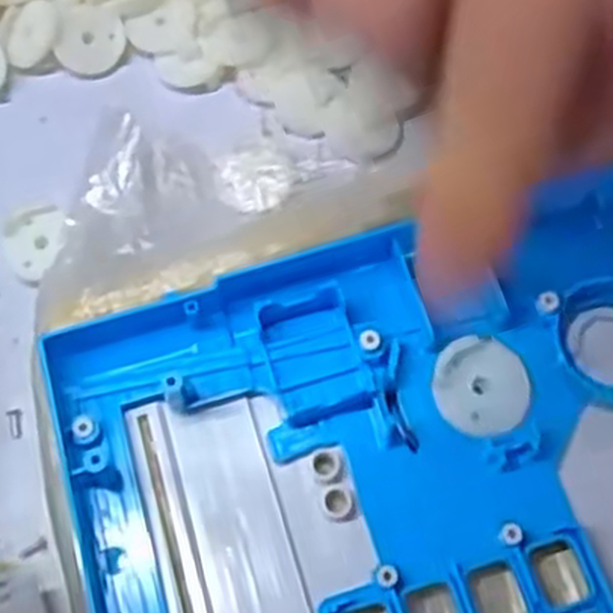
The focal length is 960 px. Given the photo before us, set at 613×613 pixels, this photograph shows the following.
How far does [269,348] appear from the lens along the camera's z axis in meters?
0.240

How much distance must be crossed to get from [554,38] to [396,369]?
0.115 meters

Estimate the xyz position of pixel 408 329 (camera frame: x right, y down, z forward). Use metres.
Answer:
(0.025, 0.005, 0.241)

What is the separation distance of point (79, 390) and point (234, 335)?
1.54 inches

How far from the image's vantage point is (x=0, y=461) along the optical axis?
26.2cm

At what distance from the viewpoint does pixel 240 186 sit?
28.0cm

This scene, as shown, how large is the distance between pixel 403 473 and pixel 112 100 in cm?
14.9

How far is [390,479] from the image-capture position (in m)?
0.233

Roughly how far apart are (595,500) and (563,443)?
14mm

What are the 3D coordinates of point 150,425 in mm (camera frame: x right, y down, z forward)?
(-38, 28, 236)

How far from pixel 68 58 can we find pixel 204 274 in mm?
107

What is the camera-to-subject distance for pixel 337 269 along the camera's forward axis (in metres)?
0.244

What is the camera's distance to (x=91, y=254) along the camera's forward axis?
0.260 metres

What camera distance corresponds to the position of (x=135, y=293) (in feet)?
0.780

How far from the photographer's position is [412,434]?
0.770ft

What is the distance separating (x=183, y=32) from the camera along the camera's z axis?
0.302 metres

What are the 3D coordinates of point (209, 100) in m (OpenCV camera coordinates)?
(-0.031, -0.066, 0.300)

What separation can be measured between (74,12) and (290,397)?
15.2 cm
